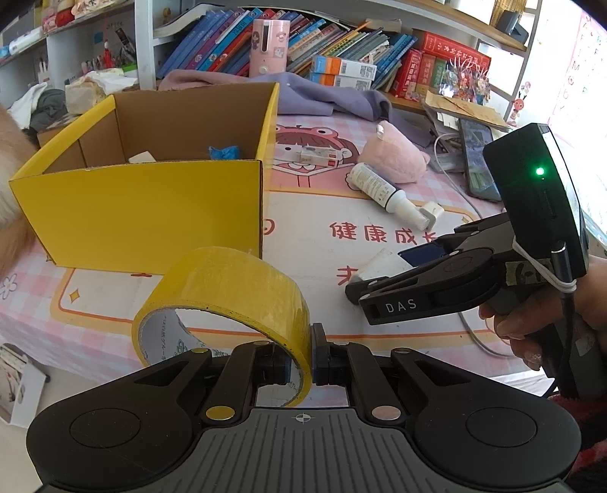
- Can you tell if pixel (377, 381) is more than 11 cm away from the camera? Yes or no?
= no
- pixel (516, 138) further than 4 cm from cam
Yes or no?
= yes
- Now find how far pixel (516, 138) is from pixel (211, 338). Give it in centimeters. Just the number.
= 22.8
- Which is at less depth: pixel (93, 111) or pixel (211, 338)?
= pixel (211, 338)
